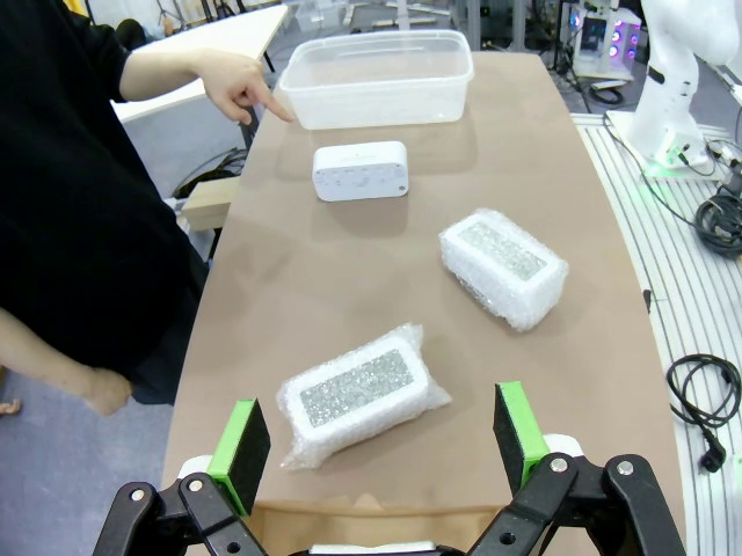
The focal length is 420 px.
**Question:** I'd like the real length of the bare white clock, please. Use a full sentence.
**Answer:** Physically, the bare white clock is about 5.3 inches in length.

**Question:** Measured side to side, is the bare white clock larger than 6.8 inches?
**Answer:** no

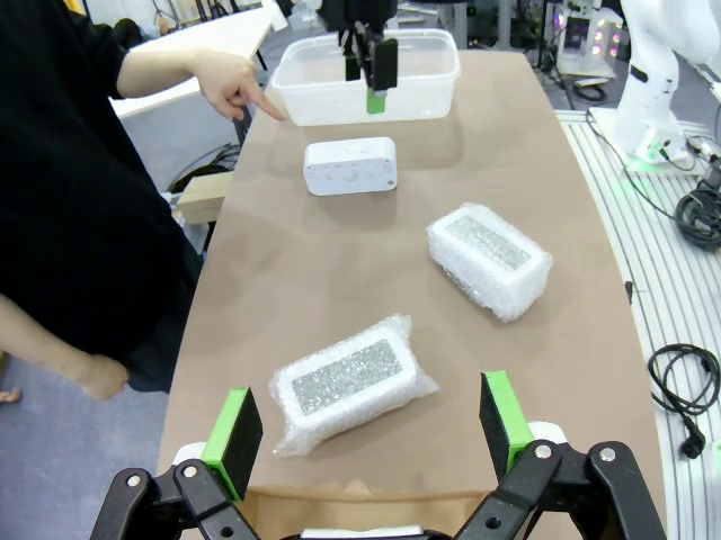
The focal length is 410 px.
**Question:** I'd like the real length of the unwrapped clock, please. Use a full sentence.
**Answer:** Physically, the unwrapped clock is about 5.3 inches in length.

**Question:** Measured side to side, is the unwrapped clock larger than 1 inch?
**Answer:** yes

